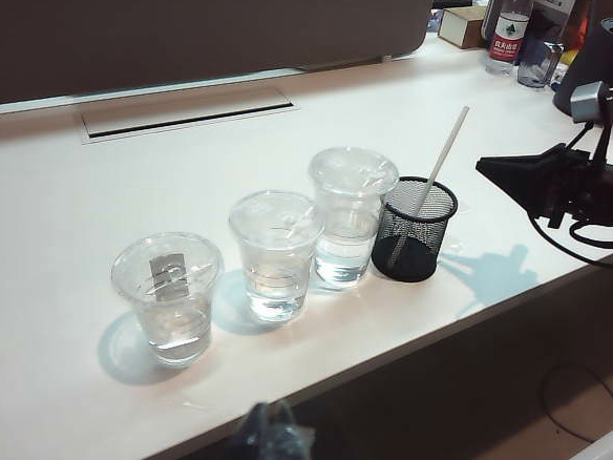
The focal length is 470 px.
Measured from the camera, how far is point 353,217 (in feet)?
1.632

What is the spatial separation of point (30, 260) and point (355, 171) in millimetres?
399

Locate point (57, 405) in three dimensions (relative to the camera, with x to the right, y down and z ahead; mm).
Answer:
(-225, 159, 439)

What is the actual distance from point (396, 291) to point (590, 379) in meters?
1.128

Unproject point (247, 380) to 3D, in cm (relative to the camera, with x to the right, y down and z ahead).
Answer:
(-5.8, 14.8, 46.9)

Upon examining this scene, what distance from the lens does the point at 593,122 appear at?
450mm

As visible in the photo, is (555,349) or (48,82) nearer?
(48,82)

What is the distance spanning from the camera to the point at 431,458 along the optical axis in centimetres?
116.3

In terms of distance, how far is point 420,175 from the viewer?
0.779 metres

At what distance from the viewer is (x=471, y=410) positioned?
127.1cm

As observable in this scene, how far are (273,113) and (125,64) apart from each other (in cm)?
28.1

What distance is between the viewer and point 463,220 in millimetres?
692

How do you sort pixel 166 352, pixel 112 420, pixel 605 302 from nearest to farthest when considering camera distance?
1. pixel 112 420
2. pixel 166 352
3. pixel 605 302

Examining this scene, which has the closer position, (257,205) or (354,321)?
(257,205)

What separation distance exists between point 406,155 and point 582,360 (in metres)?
1.023

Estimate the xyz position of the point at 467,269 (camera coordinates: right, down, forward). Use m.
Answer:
(0.207, 0.051, 0.609)

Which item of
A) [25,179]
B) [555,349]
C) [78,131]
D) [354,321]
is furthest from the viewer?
[555,349]

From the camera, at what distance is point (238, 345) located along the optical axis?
501 millimetres

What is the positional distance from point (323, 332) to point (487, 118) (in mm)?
656

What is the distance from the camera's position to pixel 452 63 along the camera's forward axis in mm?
1195

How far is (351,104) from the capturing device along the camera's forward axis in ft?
3.188

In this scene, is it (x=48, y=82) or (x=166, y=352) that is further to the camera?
(x=48, y=82)

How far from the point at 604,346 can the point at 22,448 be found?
158.2 centimetres
